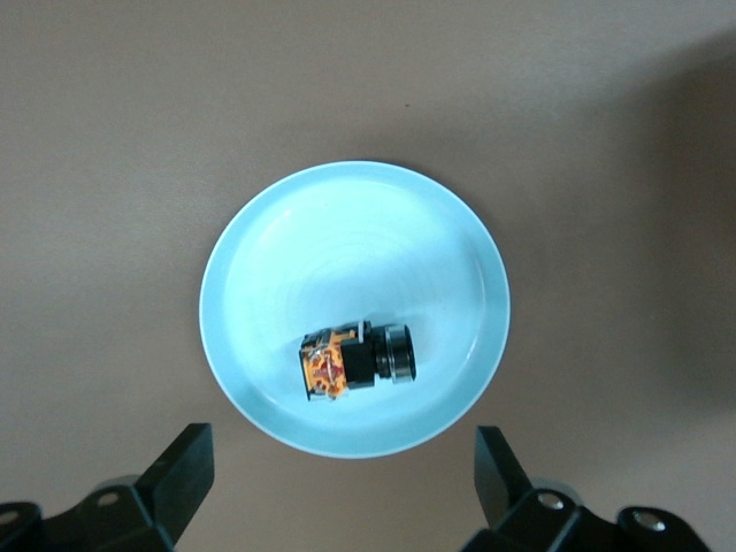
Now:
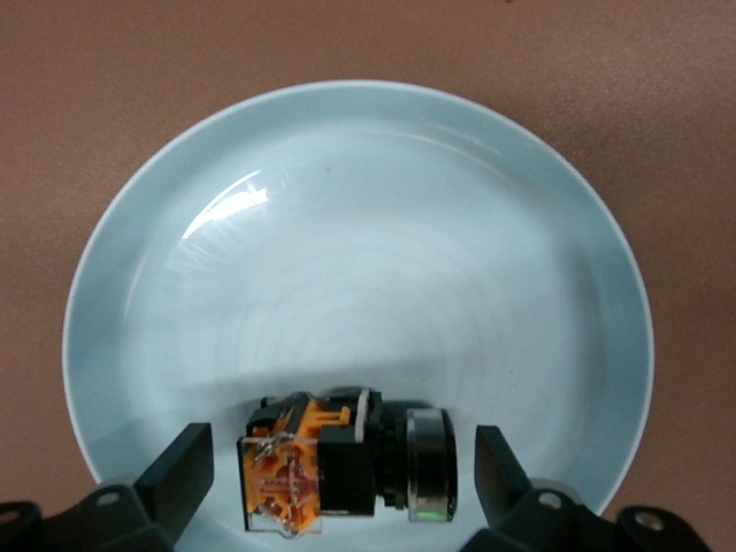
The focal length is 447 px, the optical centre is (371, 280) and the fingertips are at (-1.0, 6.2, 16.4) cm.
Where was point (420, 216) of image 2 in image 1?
[379, 223]
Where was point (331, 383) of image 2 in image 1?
[342, 320]
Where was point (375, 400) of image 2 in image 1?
[367, 324]
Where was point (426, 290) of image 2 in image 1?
[387, 262]
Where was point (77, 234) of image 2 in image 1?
[191, 257]
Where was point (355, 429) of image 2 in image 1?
[358, 337]
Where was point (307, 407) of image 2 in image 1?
[331, 334]
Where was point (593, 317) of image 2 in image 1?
[479, 268]
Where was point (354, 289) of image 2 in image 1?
[348, 266]
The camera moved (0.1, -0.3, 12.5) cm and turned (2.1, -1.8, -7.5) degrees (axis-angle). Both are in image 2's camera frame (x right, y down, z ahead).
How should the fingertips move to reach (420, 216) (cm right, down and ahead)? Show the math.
Same point in image 1: (379, 223)
Lens distortion: small, but the parallax is too slight for a reliable depth
Depth by eye ≈ 14.6 cm
Right of the camera = (x - centre x) * depth / focal length = (420 - 371) * 14.6 / 447 = 1.6 cm
Down from the camera = (y - centre y) * depth / focal length = (216 - 280) * 14.6 / 447 = -2.1 cm
Offset = (right, down, depth) - fingertips = (1.6, -2.1, 14.6) - (-1.0, 6.2, 16.4) = (2.6, -8.3, -1.8) cm
Between the fingers? no
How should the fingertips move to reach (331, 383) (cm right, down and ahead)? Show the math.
Same point in image 1: (342, 320)
Lens distortion: small
With the camera's turn undone = (342, 320) rotated by (-2.1, 1.8, 7.5) degrees = (350, 333)
Disparity in y = 333 - 383 = -50 px
Pixels from centre = 333 - 280 = 53 px
Depth = (focal length * move down - pixels from centre * move ahead) / disparity = (447 * (-0.3) - 53 * 12.5) / (-50) = (-134.1 - 662.5) / (-50) = -796.6 / (-50) = 15.9 cm
Right of the camera = (x - centre x) * depth / focal length = (331 - 371) * 15.9 / 447 = -1.4 cm
Down from the camera = (y - centre y) * depth / focal length = (383 - 280) * 15.9 / 447 = 3.7 cm
Offset = (right, down, depth) - fingertips = (-1.4, 3.7, 15.9) - (-1.0, 6.2, 16.4) = (-0.4, -2.5, -0.5) cm
Between the fingers? no
